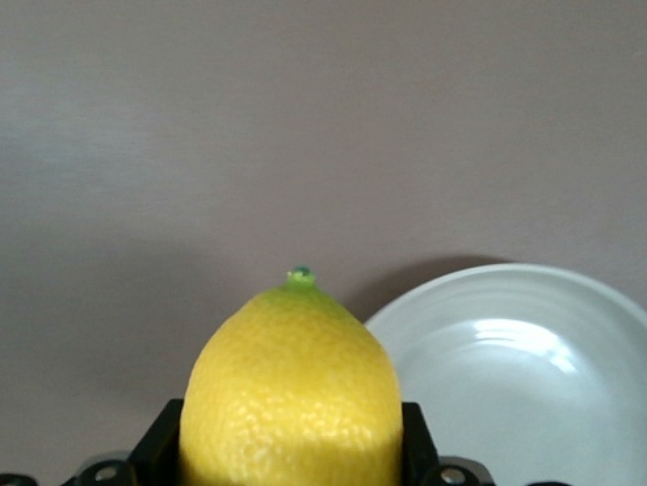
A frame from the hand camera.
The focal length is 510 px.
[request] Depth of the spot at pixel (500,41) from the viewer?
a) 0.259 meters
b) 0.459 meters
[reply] a
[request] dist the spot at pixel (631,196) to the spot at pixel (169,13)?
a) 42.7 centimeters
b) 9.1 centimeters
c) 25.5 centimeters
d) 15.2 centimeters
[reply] c
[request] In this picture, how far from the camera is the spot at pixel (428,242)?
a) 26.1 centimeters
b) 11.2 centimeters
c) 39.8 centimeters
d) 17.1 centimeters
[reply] a
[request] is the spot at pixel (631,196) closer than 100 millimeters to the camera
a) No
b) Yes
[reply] a
